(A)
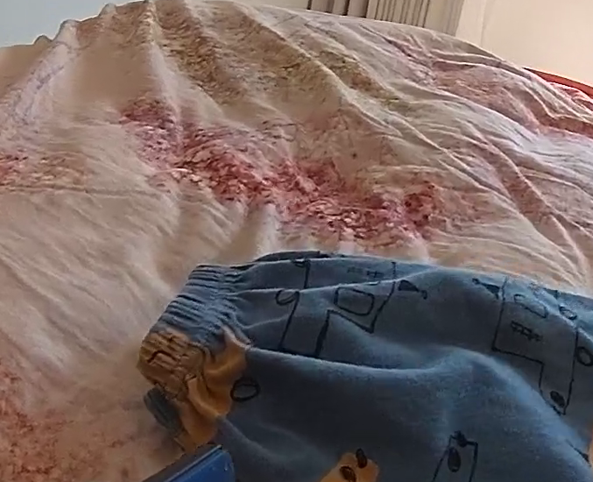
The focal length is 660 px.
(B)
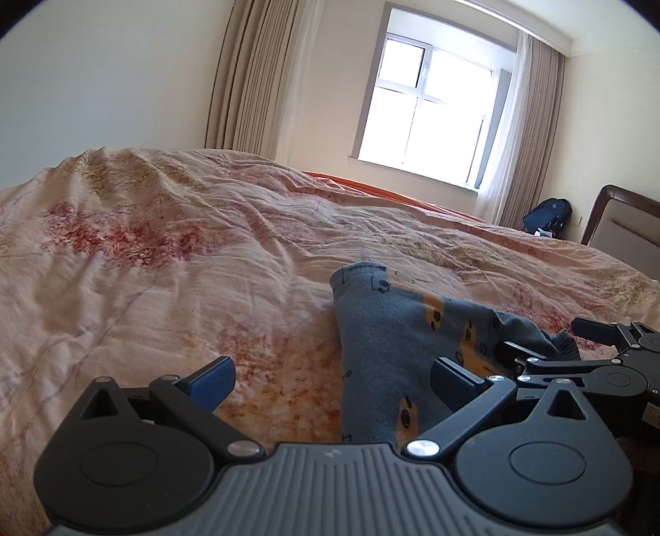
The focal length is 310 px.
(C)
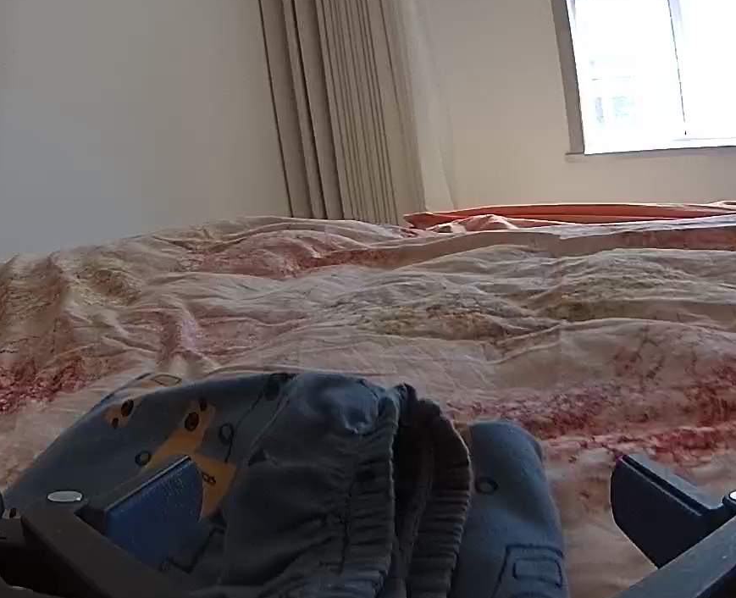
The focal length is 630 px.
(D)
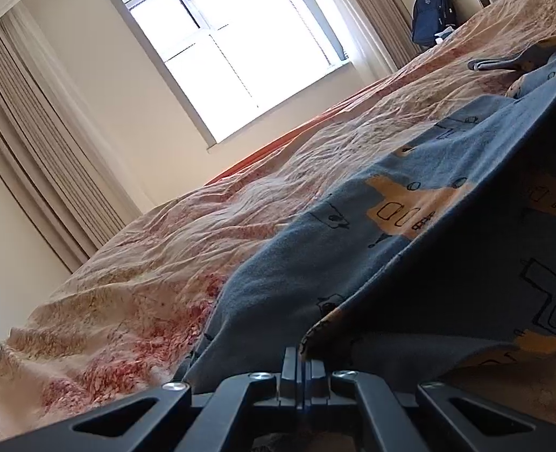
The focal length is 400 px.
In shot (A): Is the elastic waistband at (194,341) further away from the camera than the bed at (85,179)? no
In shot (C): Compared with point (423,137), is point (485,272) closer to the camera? yes
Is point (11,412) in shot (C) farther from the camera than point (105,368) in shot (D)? yes
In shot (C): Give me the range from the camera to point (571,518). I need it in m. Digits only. 0.219
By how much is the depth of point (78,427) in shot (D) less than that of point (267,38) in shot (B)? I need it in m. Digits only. 1.851
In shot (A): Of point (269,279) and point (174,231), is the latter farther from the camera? yes
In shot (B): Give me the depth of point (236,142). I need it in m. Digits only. 2.346
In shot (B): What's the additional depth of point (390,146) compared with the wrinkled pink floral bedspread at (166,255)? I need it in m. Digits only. 2.755
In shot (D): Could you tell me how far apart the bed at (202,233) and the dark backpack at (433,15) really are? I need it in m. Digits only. 2.490
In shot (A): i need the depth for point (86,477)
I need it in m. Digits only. 0.206
